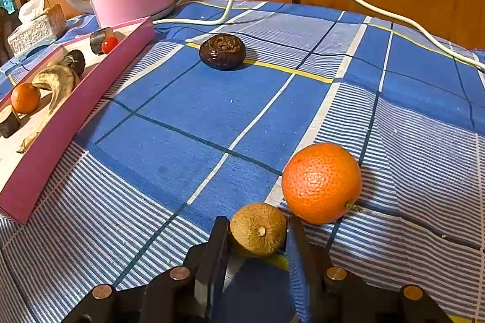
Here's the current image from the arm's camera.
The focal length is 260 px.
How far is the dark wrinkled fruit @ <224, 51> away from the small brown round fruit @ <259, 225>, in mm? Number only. 169
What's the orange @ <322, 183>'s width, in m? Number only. 0.036
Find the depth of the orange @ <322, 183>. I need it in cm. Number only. 10.4
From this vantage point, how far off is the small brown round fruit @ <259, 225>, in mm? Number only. 107
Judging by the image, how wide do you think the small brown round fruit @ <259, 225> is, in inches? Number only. 0.9
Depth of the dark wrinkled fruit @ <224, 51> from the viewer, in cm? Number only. 21.8
